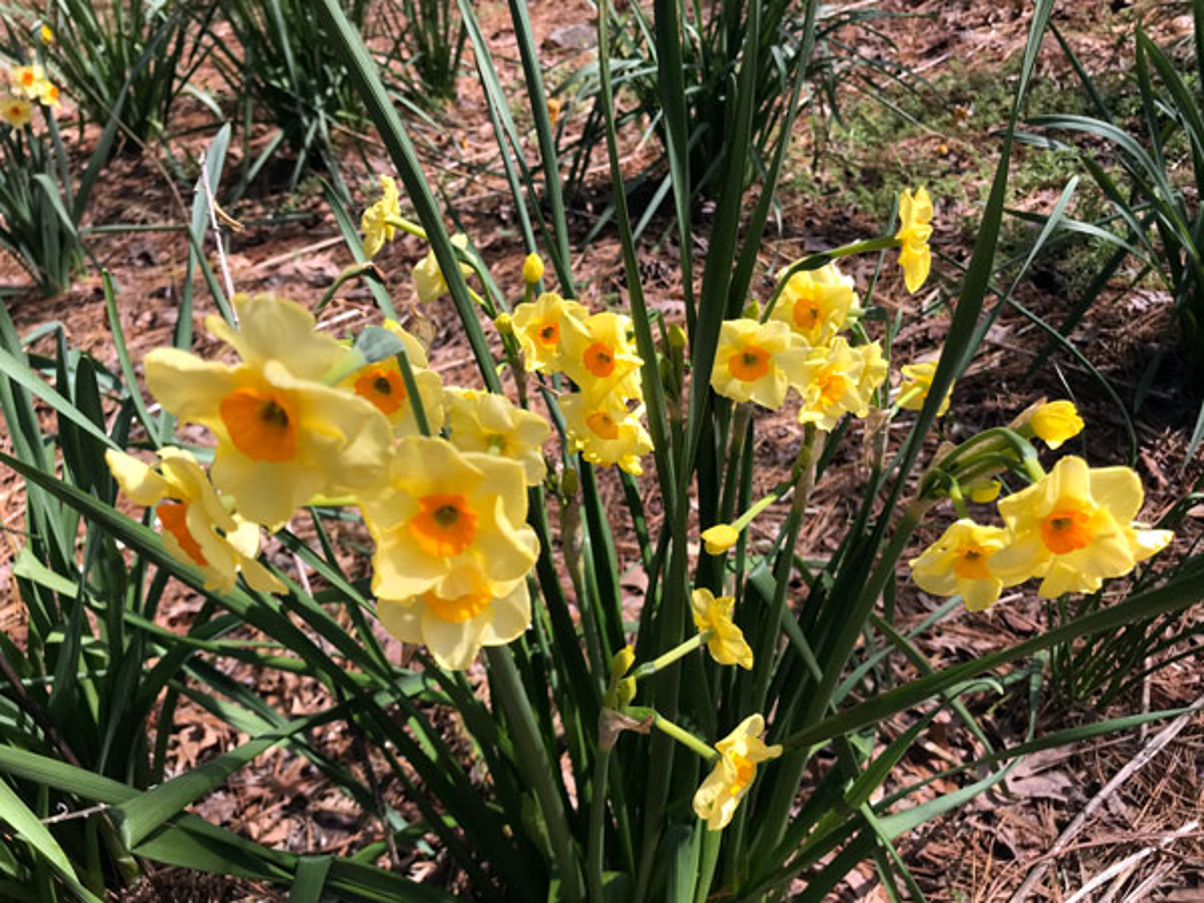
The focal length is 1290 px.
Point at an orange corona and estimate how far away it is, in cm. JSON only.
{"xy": [261, 424], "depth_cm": 26.5}
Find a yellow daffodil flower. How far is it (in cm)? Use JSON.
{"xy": [273, 412], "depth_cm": 26.6}
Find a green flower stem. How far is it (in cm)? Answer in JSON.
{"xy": [833, 673], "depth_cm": 39.6}
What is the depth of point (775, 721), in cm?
47.1
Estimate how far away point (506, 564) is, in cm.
28.3
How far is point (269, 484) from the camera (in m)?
0.27
